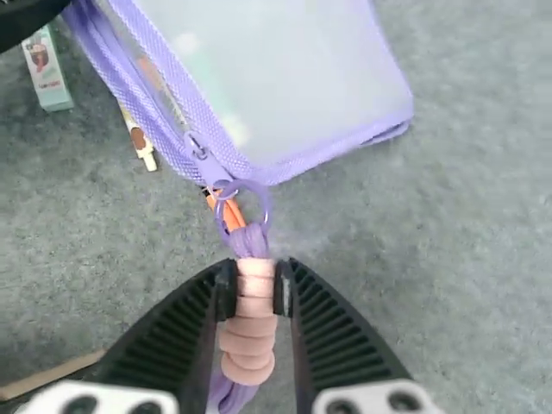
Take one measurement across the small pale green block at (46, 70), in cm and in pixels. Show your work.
Real span: about 1.7 cm
Endpoints: (30, 76), (59, 66)
Apparent span = sqrt((59 - 30)^2 + (76 - 66)^2) = 31 px
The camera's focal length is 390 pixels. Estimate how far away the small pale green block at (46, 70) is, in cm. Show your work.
Depth = focal length * real span / apparent span = 390 * 1.7 / 31 = 21.4 cm
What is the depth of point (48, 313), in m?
0.238
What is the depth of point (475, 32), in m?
0.352
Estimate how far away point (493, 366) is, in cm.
33.1
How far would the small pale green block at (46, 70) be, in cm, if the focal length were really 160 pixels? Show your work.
Depth = focal length * real span / apparent span = 160 * 1.7 / 31 = 8.8 cm
